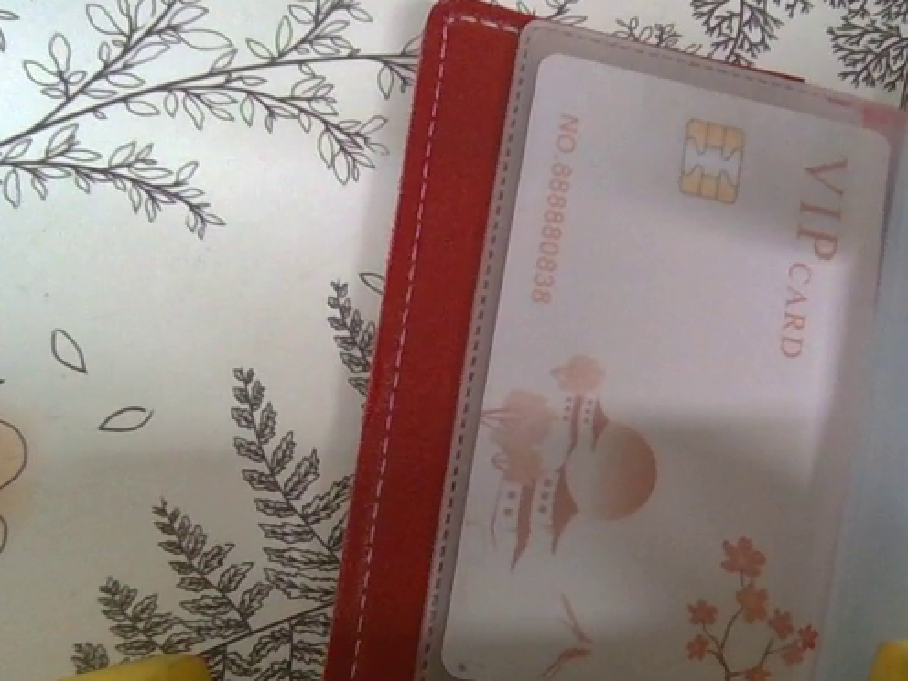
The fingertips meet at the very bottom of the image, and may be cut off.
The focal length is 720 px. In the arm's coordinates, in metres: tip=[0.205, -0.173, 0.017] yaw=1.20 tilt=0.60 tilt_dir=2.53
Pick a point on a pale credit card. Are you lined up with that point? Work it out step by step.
Pale credit card: at (665, 398)
Spot straight below the gripper: (538, 677)
Gap right in the picture ≈ 0.018 m
Gap up in the picture ≈ 0.037 m
Picture right, in the arm's axes = (cos(yaw), sin(yaw)) = (cos(1.20), sin(1.20)) = (0.362, 0.932)
Picture up, in the arm's axes = (-sin(yaw), cos(yaw)) = (-0.932, 0.362)
Move = gap right × picture right + gap up × picture up = 0.018 × (0.362, 0.932) + 0.037 × (-0.932, 0.362) = (-0.028, 0.030) m
Target = tip + move = (0.205, -0.173) + (-0.028, 0.030) = (0.177, -0.143) m
Length of the move = √((-0.028)² + 0.030²) = 0.041 m
Lined up (within 0.02 m)? 0.041 ≥ 0.02, so no
